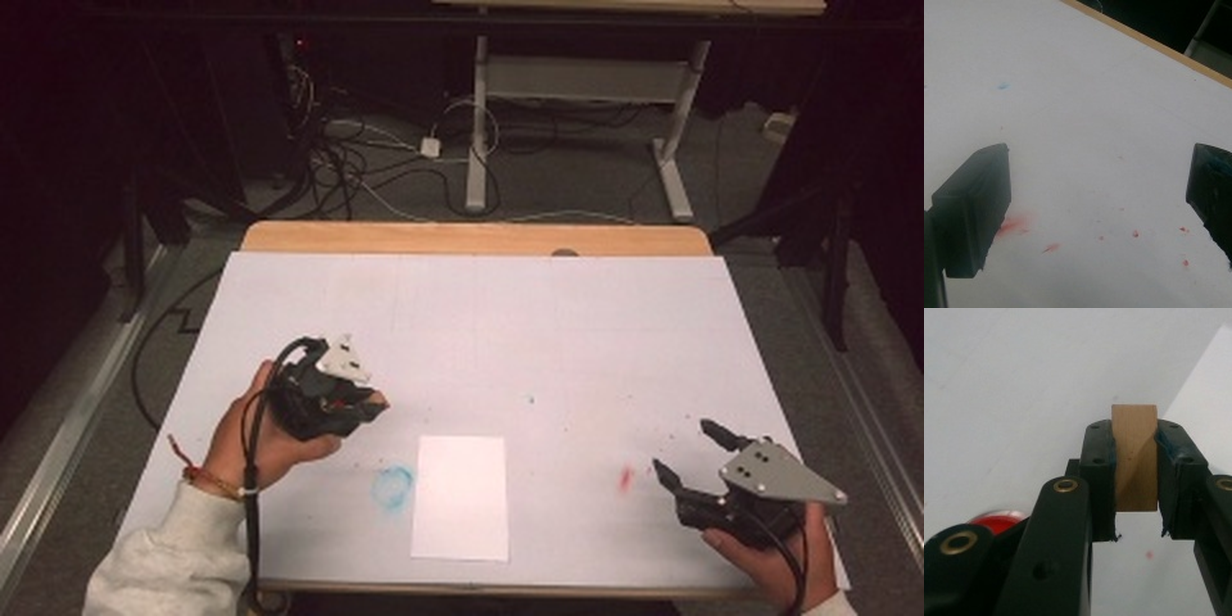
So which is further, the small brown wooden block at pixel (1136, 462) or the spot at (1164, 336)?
The spot at (1164, 336) is the more distant one.
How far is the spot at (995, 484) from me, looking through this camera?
Estimated at 8.5 in.
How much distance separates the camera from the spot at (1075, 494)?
Its depth is about 2.9 in.
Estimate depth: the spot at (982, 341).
Roughly 9.9 in from the viewpoint.
